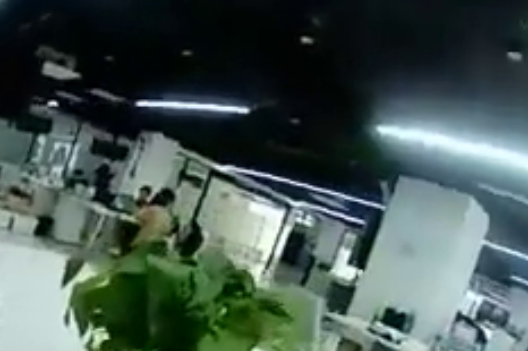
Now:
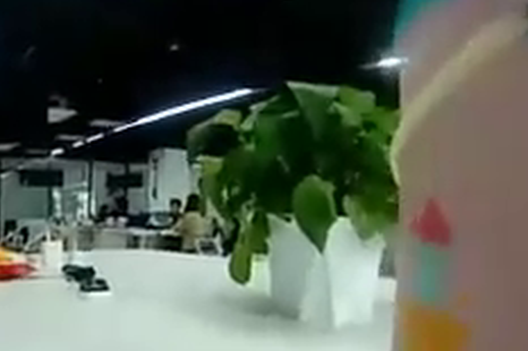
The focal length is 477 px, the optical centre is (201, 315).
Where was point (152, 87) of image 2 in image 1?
[158, 78]
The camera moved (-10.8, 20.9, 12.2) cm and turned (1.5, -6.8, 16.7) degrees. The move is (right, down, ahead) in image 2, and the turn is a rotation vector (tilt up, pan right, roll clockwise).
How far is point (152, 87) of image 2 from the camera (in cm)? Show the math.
Match in image 1: (158, 78)
Lens distortion: too large to triangulate
Estimated depth: about 509.0 cm
